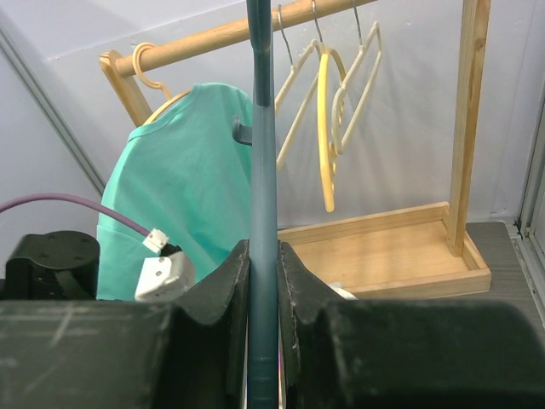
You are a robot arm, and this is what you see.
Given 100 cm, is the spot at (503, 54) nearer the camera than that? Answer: yep
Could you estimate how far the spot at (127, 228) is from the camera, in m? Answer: 0.473 m
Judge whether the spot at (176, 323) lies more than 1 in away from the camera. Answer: yep
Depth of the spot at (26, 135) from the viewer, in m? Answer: 0.906 m
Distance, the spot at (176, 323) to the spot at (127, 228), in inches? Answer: 18.5 in
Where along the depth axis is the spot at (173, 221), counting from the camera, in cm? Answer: 55.8 cm
